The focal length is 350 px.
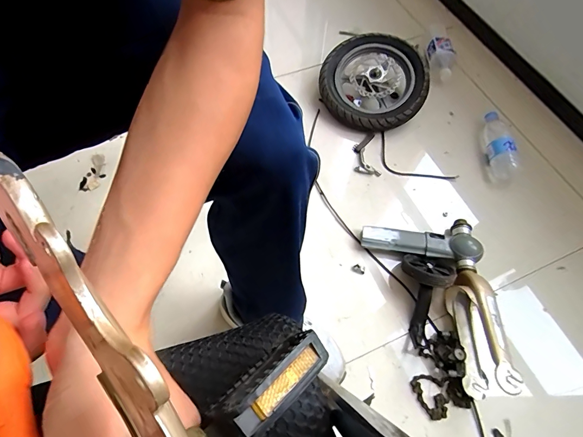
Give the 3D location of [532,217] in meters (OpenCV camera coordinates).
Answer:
(0.756, -0.002, 1.106)

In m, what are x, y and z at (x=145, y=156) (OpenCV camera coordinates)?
(-0.090, -0.038, 0.212)

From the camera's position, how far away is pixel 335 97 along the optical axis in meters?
0.929

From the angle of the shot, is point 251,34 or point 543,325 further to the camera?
point 543,325

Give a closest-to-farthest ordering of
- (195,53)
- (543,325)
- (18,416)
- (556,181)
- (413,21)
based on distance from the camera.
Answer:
(18,416) < (195,53) < (556,181) < (413,21) < (543,325)

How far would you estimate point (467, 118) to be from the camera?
0.980 meters

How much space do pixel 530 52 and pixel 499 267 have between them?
75.4cm

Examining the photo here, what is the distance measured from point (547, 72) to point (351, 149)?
1.846ft

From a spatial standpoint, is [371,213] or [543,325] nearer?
[371,213]

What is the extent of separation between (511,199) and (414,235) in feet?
1.868

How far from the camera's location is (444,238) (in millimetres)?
787

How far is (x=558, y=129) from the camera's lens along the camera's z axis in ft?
3.201

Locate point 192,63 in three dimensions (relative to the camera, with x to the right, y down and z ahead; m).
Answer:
(-0.065, -0.102, 0.227)

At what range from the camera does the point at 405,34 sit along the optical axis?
44.14 inches

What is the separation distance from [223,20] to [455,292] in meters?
0.706

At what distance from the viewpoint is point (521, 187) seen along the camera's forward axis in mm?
1080

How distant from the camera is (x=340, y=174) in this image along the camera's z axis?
2.909 ft

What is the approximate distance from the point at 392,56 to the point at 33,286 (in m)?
0.952

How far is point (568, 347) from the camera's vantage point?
1.402 m

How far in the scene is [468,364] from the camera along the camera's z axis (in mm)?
691

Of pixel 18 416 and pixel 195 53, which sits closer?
pixel 18 416

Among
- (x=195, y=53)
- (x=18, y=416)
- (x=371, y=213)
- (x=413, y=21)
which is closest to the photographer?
(x=18, y=416)

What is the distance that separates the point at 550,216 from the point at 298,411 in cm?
110.2
